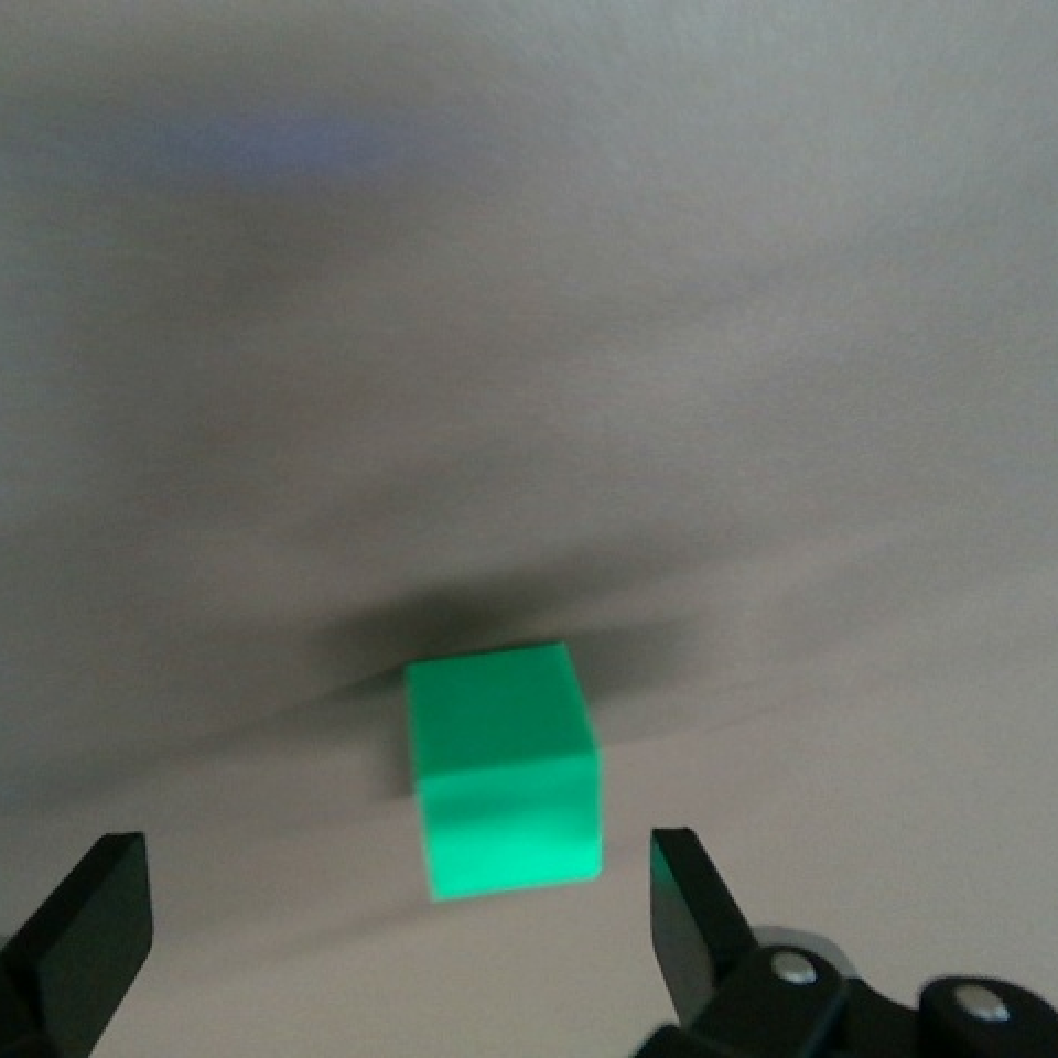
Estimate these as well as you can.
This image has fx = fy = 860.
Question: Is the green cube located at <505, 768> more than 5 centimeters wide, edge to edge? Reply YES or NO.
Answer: NO.

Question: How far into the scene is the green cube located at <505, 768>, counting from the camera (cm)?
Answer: 16.1 centimeters.

